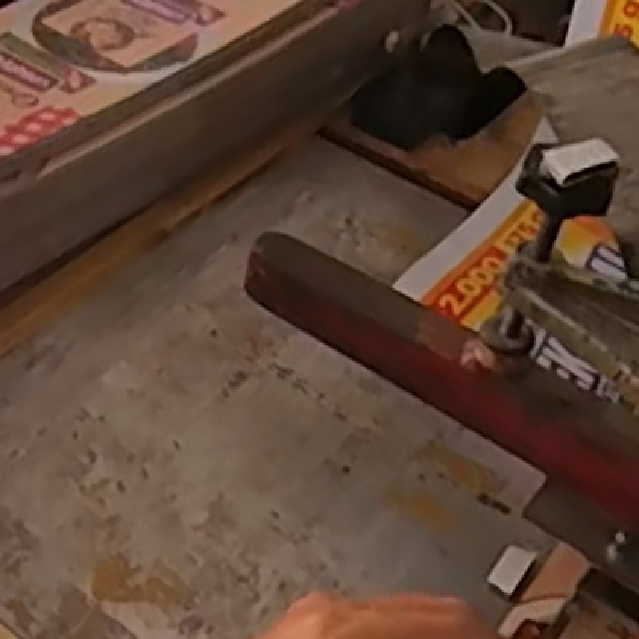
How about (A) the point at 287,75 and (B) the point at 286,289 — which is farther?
(A) the point at 287,75

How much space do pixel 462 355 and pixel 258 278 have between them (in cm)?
11.2

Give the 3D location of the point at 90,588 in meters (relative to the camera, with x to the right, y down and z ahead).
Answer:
(-0.101, 0.118, 0.450)

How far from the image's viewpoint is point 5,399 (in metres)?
0.517

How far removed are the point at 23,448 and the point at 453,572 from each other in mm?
213

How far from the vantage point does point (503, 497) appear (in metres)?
0.527

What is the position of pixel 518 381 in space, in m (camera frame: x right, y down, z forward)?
(0.084, 0.027, 0.460)

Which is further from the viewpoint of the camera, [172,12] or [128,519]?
[172,12]

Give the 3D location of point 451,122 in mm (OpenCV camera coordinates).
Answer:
(88, -133, 736)

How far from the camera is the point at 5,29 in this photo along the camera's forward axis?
2.030ft

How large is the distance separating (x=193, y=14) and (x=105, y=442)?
29.0 cm

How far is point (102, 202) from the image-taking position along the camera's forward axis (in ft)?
1.938

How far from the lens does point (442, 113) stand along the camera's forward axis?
2.410 ft

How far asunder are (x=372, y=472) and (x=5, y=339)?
204mm

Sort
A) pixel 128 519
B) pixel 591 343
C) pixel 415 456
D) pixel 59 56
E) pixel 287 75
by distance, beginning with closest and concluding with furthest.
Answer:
1. pixel 591 343
2. pixel 128 519
3. pixel 415 456
4. pixel 59 56
5. pixel 287 75

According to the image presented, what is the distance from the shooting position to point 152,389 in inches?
21.26

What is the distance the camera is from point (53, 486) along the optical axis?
487 mm

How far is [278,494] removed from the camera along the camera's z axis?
50.4 centimetres

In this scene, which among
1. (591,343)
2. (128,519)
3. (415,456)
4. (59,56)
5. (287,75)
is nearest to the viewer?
(591,343)

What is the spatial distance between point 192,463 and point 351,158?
0.933 feet

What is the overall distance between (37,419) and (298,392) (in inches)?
5.39

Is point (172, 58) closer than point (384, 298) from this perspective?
No

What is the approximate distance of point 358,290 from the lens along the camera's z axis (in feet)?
1.607
